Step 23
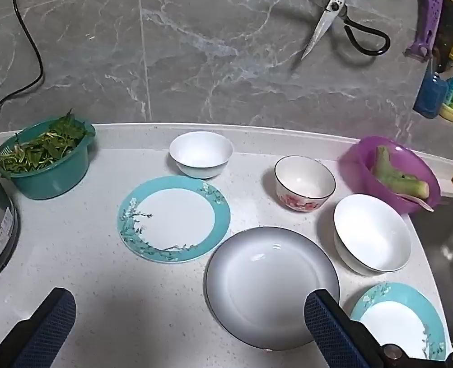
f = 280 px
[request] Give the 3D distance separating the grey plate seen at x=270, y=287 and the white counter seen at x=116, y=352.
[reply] Approximately 23.6 cm
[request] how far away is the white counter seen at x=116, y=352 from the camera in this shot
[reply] Approximately 29.3 cm
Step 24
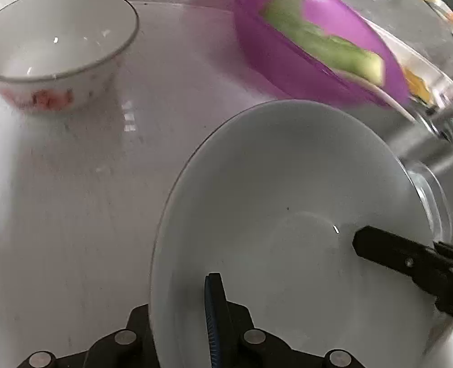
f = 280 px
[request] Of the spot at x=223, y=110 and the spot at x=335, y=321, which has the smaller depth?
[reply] The spot at x=335, y=321
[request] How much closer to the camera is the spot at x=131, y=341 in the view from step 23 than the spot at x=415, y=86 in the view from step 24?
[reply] 15.7 cm
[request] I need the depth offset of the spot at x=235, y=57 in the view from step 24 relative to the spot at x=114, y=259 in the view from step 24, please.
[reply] Approximately 11.4 cm
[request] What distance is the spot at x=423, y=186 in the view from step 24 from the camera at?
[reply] Approximately 63.0 cm
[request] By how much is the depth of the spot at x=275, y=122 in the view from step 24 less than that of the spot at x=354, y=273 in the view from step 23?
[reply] 30.6 cm
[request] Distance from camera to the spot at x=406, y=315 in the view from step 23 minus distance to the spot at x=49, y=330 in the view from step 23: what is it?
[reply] Approximately 29.5 cm
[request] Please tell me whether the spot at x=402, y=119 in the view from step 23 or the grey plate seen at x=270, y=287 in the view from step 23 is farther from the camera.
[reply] The spot at x=402, y=119 in the view from step 23
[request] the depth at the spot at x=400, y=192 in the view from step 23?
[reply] Approximately 52.4 cm
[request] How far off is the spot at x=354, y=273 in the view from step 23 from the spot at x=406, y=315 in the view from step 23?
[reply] Approximately 12.5 cm
